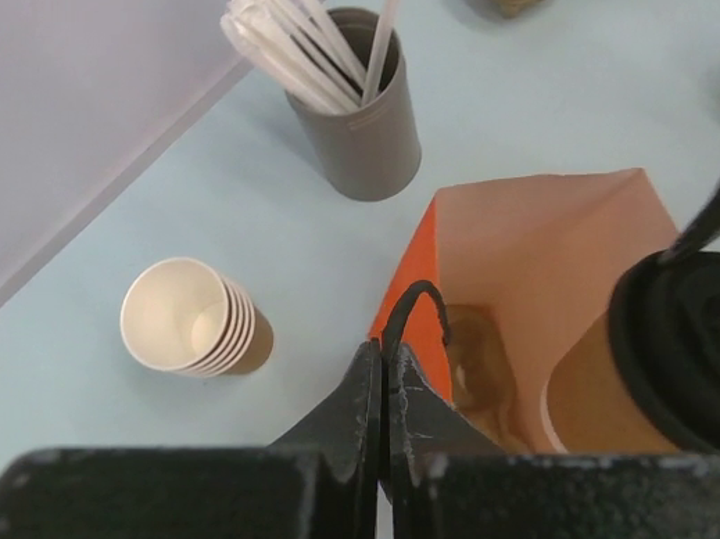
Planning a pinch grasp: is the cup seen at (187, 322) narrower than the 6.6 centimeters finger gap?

no

